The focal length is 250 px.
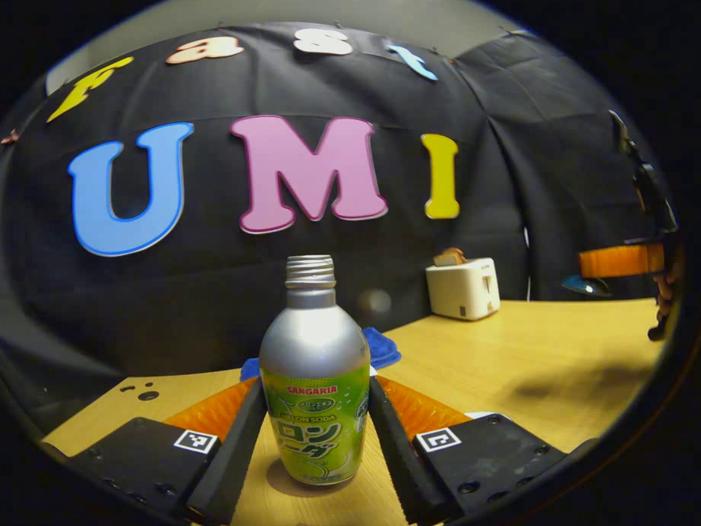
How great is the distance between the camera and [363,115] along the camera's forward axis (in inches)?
21.66

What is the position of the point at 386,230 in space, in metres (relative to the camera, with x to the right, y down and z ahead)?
(0.091, -0.092, 0.611)

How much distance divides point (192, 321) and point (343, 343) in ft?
1.52

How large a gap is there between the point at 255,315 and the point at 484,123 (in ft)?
3.80

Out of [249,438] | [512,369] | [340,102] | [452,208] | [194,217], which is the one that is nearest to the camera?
[249,438]

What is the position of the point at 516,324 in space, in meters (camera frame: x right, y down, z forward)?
(0.406, 0.161, 0.474)

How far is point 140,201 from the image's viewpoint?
0.34 meters

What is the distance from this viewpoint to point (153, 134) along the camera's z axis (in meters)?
0.32

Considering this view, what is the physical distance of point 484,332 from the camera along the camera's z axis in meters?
0.48

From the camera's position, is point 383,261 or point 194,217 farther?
point 383,261

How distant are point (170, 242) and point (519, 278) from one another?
1175 mm

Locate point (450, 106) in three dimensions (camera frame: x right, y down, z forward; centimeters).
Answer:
(40.6, -66.9, 68.9)

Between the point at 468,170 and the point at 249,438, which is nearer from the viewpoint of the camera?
the point at 249,438

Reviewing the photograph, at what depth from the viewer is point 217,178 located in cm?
41.2

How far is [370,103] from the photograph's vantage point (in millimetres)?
557

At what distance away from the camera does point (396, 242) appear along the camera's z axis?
0.63 m

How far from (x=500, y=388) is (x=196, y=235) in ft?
1.96

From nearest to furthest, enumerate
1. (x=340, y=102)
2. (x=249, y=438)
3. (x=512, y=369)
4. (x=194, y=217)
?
(x=249, y=438) → (x=512, y=369) → (x=194, y=217) → (x=340, y=102)

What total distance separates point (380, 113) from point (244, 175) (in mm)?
438

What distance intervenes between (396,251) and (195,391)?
59.6cm

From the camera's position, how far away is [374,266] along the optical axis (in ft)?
1.99

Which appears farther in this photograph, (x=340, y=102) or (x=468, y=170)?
(x=468, y=170)

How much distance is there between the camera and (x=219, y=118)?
39.1 centimetres
